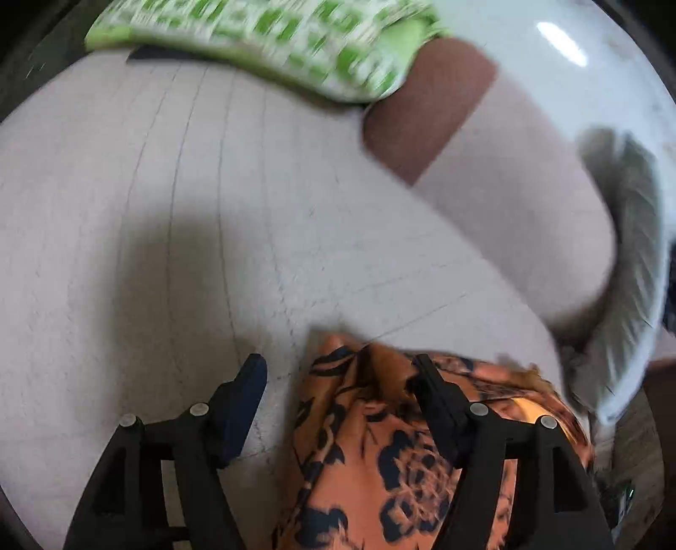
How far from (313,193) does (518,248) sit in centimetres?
29.6

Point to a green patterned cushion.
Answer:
(270, 38)

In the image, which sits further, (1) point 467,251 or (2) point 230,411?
(1) point 467,251

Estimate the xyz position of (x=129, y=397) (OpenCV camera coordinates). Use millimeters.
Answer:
(-110, 58, 96)

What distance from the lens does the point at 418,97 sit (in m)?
0.24

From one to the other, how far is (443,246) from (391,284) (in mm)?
118

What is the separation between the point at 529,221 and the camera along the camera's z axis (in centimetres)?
27.9

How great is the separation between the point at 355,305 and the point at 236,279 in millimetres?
88

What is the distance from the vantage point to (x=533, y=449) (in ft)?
0.17

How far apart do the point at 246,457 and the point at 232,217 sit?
15.7 cm

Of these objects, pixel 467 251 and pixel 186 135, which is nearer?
pixel 186 135

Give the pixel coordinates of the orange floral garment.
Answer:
(380, 456)

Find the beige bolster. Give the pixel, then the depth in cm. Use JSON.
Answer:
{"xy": [519, 220], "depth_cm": 28.2}

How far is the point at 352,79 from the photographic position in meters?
0.21

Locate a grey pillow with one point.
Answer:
(625, 262)

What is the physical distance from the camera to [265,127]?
22.5 centimetres

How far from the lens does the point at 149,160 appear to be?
0.500 feet

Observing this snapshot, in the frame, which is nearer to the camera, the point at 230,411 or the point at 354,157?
the point at 230,411

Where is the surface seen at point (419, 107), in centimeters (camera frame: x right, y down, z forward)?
(9.7, -21.2, 24.2)

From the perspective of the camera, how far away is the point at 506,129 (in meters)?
0.23

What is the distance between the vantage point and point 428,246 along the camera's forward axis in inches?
10.98
